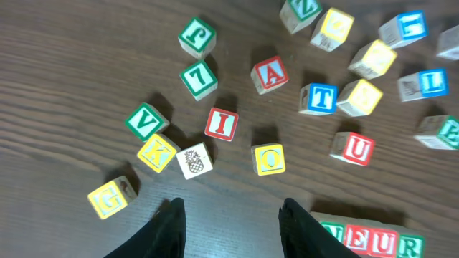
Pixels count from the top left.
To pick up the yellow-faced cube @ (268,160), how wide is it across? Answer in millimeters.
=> around 32 mm
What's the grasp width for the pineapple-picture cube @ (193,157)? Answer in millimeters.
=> around 31 mm
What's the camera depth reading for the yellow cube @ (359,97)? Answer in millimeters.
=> around 254 mm
